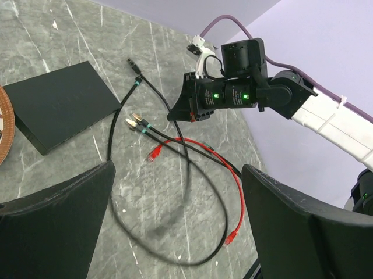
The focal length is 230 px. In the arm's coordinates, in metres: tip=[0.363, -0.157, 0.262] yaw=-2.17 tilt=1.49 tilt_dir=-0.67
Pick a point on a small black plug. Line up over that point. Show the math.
Small black plug: at (136, 69)
Spot straight below the gripper: (55, 227)
Gap right in the picture ~ 0.060 m
Gap up in the picture ~ 0.355 m
Picture right, in the arm's axes = (cos(yaw), sin(yaw)) = (cos(-2.17), sin(-2.17)) = (-0.564, -0.826)
Picture up, in the arm's axes = (-sin(yaw), cos(yaw)) = (0.826, -0.564)
Move = gap right * picture right + gap up * picture up = 0.060 * (-0.564, -0.826) + 0.355 * (0.826, -0.564) = (0.259, -0.250) m
Goal = tip + move = (0.363, -0.157) + (0.259, -0.250) = (0.622, -0.407) m
Length of the move = sqrt(0.259**2 + (-0.250)**2) = 0.360 m
Lined up before the move (within 0.02 m)? 0.360 >= 0.02, so no
